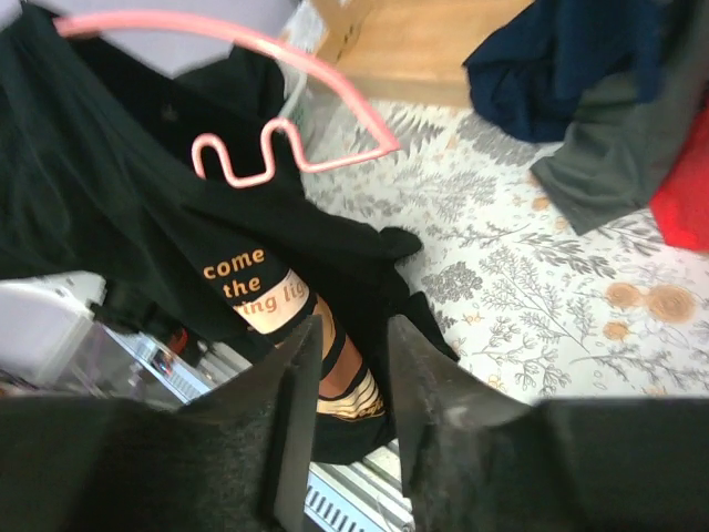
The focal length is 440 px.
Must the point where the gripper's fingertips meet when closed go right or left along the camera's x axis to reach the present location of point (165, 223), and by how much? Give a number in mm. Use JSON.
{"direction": "left", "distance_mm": 129}

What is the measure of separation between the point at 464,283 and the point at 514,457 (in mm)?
501

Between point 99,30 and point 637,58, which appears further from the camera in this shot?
point 637,58

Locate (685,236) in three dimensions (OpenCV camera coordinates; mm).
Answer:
(326, -34, 428)

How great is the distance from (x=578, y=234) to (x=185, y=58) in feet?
2.73

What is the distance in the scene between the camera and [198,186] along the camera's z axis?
0.905 feet

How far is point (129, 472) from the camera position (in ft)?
0.10

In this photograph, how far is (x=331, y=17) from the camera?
0.77m

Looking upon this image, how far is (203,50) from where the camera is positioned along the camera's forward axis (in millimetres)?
915

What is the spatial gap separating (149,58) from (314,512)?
855mm

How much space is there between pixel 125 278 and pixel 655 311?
487 mm

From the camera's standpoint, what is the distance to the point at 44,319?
0.85 m

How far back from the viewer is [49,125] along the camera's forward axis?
0.26 meters

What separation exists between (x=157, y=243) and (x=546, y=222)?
421mm

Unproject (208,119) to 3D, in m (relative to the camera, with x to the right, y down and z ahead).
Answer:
(-0.109, -0.110, 0.314)

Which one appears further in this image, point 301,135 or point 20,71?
point 301,135

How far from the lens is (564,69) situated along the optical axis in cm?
37.5

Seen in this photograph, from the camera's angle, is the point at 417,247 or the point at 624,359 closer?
the point at 624,359

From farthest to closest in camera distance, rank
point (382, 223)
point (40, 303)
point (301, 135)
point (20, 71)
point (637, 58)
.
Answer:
point (40, 303) > point (301, 135) > point (382, 223) > point (637, 58) > point (20, 71)

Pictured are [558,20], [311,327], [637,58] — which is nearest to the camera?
[311,327]

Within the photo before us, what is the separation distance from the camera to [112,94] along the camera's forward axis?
263 millimetres

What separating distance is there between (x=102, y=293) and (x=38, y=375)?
0.42m

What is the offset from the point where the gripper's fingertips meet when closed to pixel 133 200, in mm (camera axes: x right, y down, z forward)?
(-145, -64, 131)

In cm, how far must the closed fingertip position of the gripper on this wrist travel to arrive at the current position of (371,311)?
36.3

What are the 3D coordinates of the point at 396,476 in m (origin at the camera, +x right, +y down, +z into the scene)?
(0.041, 0.223, 0.469)

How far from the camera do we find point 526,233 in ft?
1.70

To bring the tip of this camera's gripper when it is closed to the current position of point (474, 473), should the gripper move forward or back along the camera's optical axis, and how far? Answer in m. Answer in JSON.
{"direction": "back", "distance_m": 0.099}
